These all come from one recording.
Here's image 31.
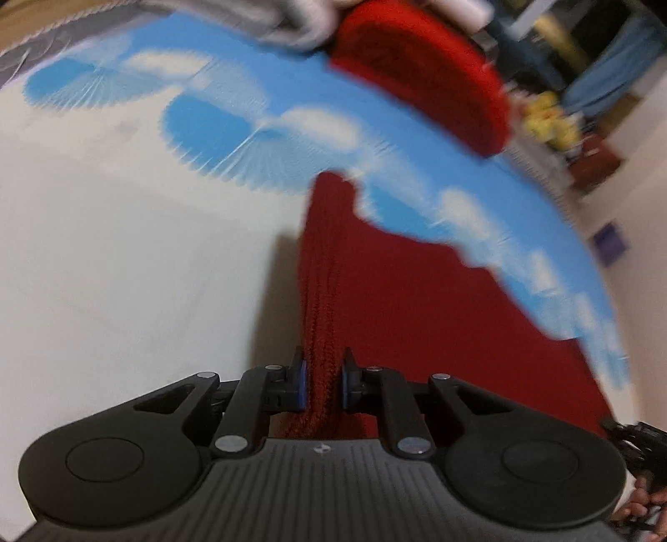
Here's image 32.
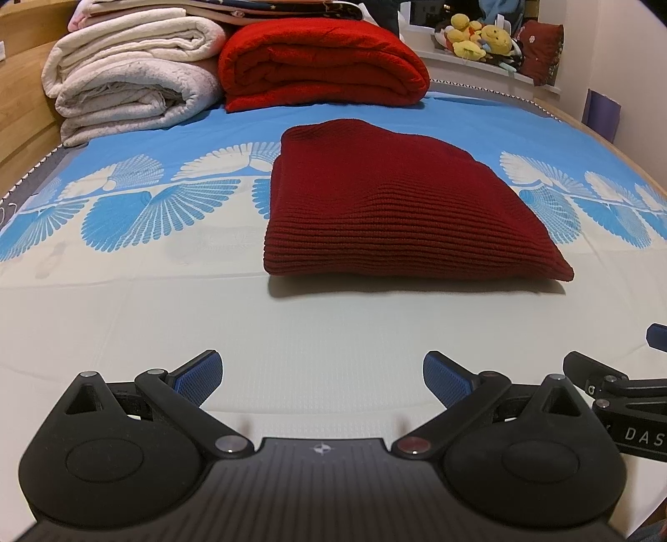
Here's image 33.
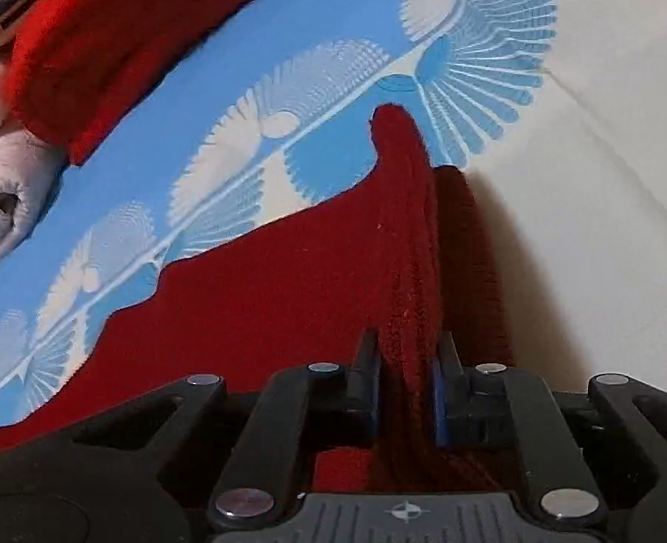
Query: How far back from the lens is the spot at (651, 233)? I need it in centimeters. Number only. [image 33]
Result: 22.4
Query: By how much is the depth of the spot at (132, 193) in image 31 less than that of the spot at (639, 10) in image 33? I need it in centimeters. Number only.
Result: 5.3
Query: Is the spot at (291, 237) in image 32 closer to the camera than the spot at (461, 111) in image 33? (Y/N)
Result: Y
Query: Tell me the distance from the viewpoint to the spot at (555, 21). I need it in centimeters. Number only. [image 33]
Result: 33.1
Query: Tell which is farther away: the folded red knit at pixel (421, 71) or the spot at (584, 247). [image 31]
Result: spot at (584, 247)
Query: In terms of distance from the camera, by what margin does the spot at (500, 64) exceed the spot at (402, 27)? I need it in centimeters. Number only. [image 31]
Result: 18.0
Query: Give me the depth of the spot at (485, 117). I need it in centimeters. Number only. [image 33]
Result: 33.1
